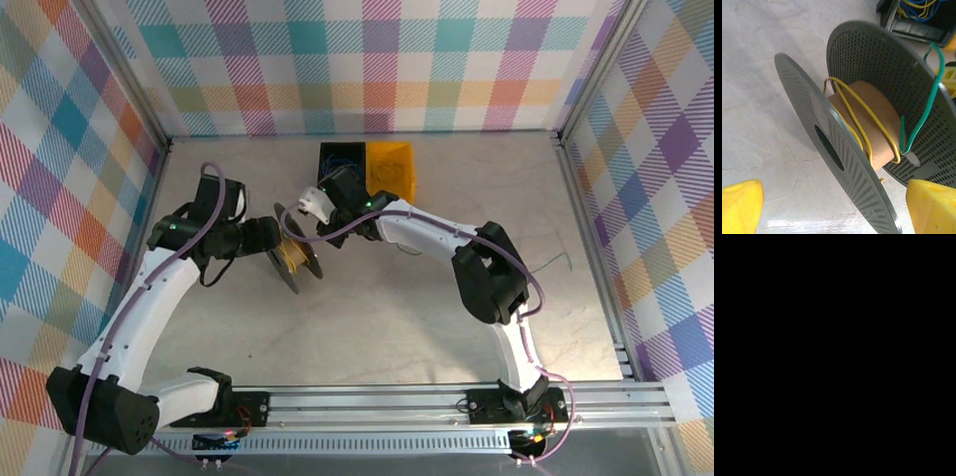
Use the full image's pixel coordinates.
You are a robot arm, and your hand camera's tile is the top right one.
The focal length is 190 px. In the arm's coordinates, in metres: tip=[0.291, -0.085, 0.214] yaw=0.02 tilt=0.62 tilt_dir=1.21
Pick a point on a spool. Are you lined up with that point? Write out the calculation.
Spool: at (889, 93)
Where the gripper would land if lowered straight down: (799, 156)
Error right in the image ≈ 0.061 m
Error up in the image ≈ 0.063 m
Image right, in the arm's axes = (cos(yaw), sin(yaw)) = (cos(0.02), sin(0.02)) = (1.000, 0.020)
Image up, in the arm's axes = (-sin(yaw), cos(yaw)) = (-0.020, 1.000)
Move = error right × image right + error up × image up = 0.061 × (1.000, 0.020) + 0.063 × (-0.020, 1.000) = (0.060, 0.064) m
Goal = tip + move = (0.291, -0.085) + (0.060, 0.064) = (0.351, -0.021) m
Length of the move = √(0.060² + 0.064²) = 0.088 m
Lined up (within 0.02 m)? 0.088 ≥ 0.02, so no
